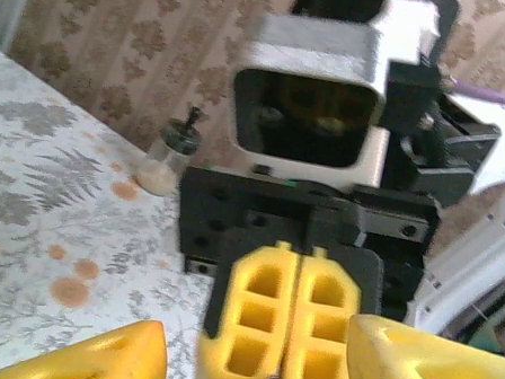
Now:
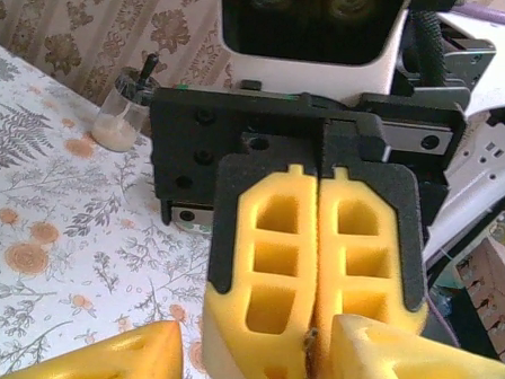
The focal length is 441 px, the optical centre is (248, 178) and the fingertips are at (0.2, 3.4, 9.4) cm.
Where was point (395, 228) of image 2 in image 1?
[357, 302]
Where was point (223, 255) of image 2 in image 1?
[215, 309]
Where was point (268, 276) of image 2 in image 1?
[249, 330]
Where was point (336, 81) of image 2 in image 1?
[331, 174]
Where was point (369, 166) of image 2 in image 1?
[344, 249]
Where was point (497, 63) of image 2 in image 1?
out of view
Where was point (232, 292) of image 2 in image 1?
[218, 339]
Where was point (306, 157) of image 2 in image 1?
[293, 236]
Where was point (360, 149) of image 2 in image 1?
[339, 234]
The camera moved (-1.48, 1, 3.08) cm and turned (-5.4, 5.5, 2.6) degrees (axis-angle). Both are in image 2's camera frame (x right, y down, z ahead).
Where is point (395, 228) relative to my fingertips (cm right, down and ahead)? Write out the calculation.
In image 1: (357, 302)
Lens distortion: small
Corrected for the turn = (357, 302) rotated by (5.4, -5.5, -2.6) degrees = (316, 252)
Parallax in x = 316 − 395 = -79 px
Pixels from centre = 316 − 248 = 68 px
Depth = (focal length × move right − pixels from centre × move ahead) ÷ parallax = (441 × (-1.48) − 68 × 3.08) ÷ (-79) = (-652.68 − 209.44) ÷ (-79) = -862.12 ÷ (-79) = 10.9 cm
Right of the camera = (x − centre x) × depth ÷ focal length = (395 − 248) × 10.9 ÷ 441 = 3.6 cm
Down from the camera = (y − centre y) × depth ÷ focal length = (228 − 178) × 10.9 ÷ 441 = 1.2 cm
Offset = (right, down, depth) − fingertips = (3.6, 1.2, 10.9) − (0.2, 3.4, 9.4) = (3.4, -2.2, 1.5) cm
If I closed now, would that point be between the fingertips? no
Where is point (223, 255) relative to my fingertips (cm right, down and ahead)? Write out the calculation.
In image 1: (215, 309)
Lens distortion: small
Corrected for the turn = (215, 309) rotated by (5.4, -5.5, -2.6) degrees = (178, 268)
Parallax in x = 178 − 223 = -45 px
Pixels from centre = 178 − 248 = -70 px
Depth = (focal length × move right − pixels from centre × move ahead) ÷ parallax = (441 × (-1.48) − (-70) × 3.08) ÷ (-45) = (-652.68 − (-215.6)) ÷ (-45) = -437.08 ÷ (-45) = 9.7 cm
Right of the camera = (x − centre x) × depth ÷ focal length = (223 − 248) × 9.7 ÷ 441 = -0.5 cm
Down from the camera = (y − centre y) × depth ÷ focal length = (255 − 178) × 9.7 ÷ 441 = 1.7 cm
Offset = (right, down, depth) − fingertips = (-0.5, 1.7, 9.7) − (0.2, 3.4, 9.4) = (-0.7, -1.7, 0.3) cm
If I closed now, would that point be between the fingertips? maybe
